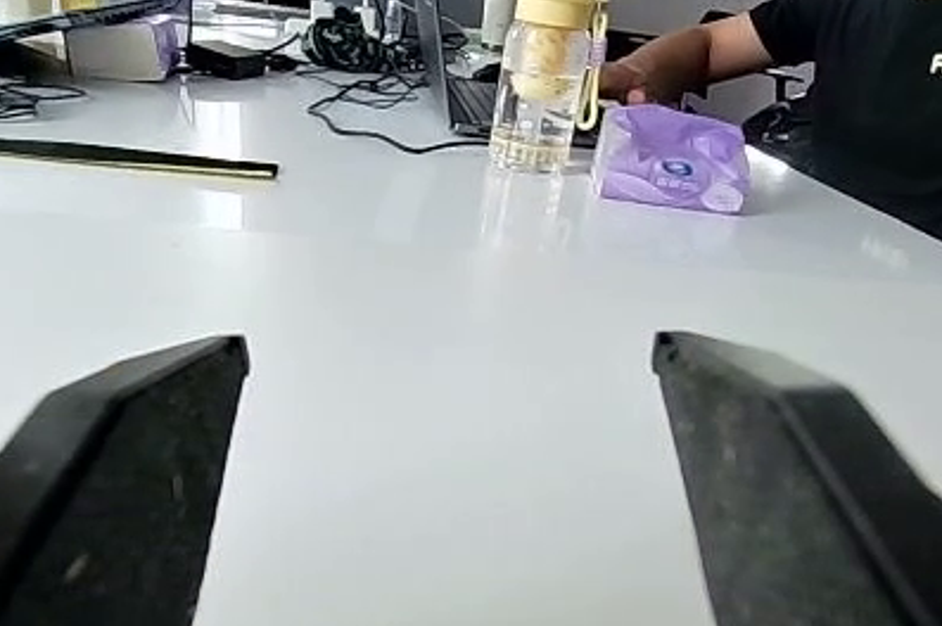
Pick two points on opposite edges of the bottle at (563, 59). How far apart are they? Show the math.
Actual size ≈ 8.4 cm
Edge pixels: (506, 50), (600, 65)
Size in the image = √((600 - 506)² + (65 - 50)²) = 95 px
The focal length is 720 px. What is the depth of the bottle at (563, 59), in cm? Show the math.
Depth = focal length × actual size / size in the image = 720 × 8.4 / 95 = 63.7 cm
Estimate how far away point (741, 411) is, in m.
0.07
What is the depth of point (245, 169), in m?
0.53
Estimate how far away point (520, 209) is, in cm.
54.9
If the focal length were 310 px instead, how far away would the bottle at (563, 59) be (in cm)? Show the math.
Depth = focal length × actual size / size in the image = 310 × 8.4 / 95 = 27.4 cm
